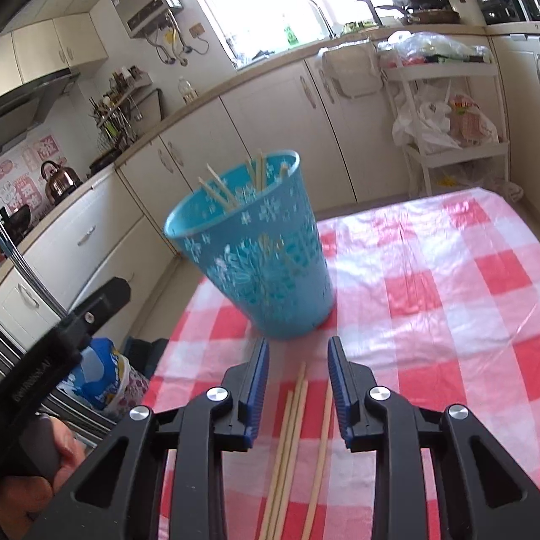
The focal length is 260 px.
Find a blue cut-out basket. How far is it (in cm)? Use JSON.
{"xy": [260, 253], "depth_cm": 18.6}
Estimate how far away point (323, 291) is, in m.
0.25
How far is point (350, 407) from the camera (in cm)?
7.5
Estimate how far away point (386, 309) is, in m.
0.25
